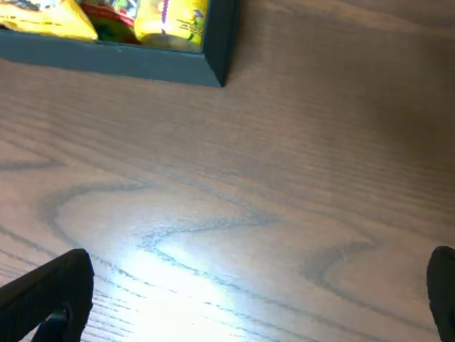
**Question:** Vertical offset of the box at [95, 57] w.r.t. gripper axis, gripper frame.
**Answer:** 0.025 metres up

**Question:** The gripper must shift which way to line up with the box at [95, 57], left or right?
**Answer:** left

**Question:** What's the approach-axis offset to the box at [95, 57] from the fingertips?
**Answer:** about 0.197 metres

